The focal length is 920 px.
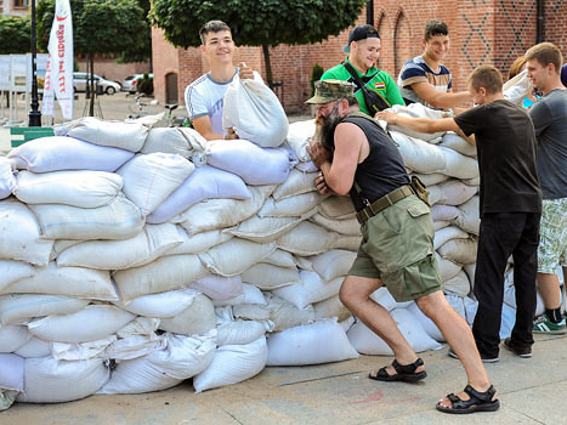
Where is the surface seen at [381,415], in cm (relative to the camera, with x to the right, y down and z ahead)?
(48, 99, 444)

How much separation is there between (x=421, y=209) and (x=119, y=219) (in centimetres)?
153

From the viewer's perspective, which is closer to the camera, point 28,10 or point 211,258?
point 211,258

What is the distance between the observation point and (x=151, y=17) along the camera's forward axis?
77.3 ft

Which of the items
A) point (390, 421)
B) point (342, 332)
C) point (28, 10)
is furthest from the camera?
point (28, 10)

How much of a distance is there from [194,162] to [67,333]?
1.10 m

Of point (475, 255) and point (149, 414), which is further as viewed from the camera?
point (475, 255)

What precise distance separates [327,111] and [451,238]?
138 centimetres

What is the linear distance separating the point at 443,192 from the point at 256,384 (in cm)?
169

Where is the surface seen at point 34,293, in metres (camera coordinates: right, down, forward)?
(-1.17, 0.38, 4.37)

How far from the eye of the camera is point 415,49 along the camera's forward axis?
24.7 meters

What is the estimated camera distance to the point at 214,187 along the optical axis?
4773 millimetres

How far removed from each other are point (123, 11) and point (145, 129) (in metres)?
31.0

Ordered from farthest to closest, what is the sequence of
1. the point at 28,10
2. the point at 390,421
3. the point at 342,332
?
1. the point at 28,10
2. the point at 342,332
3. the point at 390,421

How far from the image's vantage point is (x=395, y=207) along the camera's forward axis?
4.71 metres

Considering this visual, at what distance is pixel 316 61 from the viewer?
102ft

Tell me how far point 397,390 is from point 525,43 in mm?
17336

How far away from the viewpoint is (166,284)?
182 inches

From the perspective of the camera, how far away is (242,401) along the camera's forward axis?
4.65 metres

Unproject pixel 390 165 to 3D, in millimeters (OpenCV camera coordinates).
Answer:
(557, -244, 4766)

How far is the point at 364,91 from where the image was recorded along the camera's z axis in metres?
5.84

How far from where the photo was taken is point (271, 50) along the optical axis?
3128 centimetres
